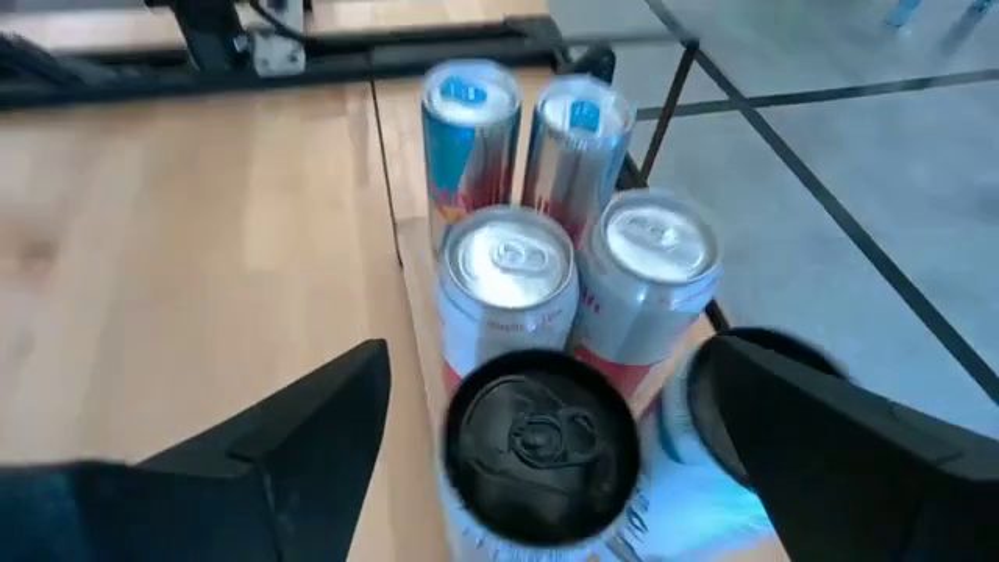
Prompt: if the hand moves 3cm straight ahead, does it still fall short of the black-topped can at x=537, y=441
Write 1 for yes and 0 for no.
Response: 0

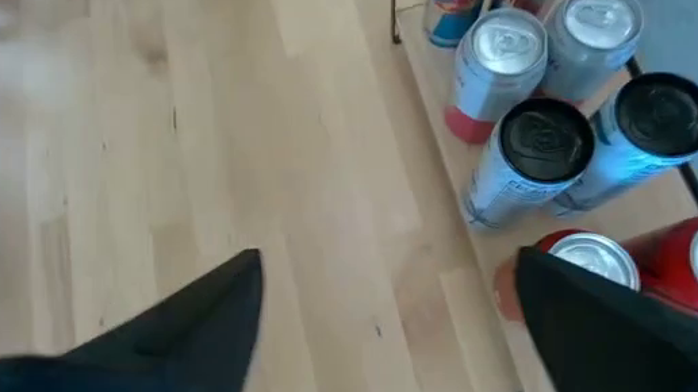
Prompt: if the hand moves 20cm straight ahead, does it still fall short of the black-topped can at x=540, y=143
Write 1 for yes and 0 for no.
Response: 0

